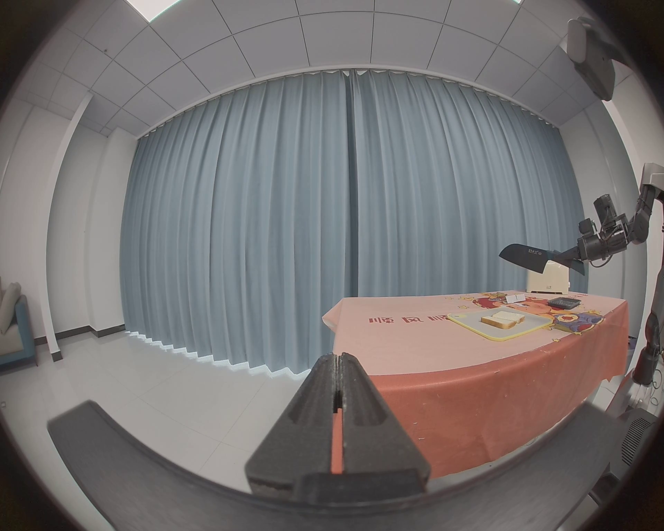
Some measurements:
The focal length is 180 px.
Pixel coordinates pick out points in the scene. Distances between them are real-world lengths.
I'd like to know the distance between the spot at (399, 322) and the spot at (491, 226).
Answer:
I get 1.436 m.
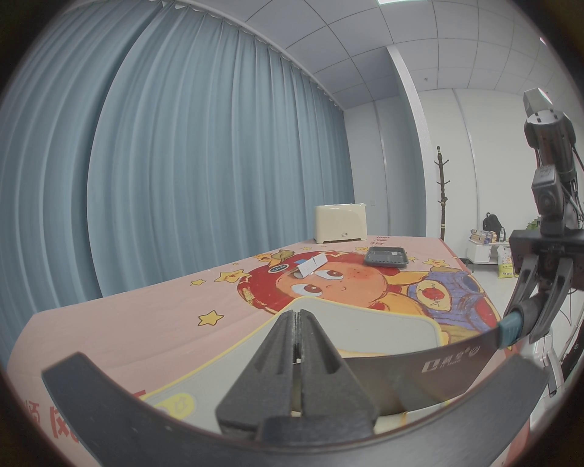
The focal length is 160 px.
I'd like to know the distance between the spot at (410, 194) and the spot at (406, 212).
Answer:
I get 0.302 m.
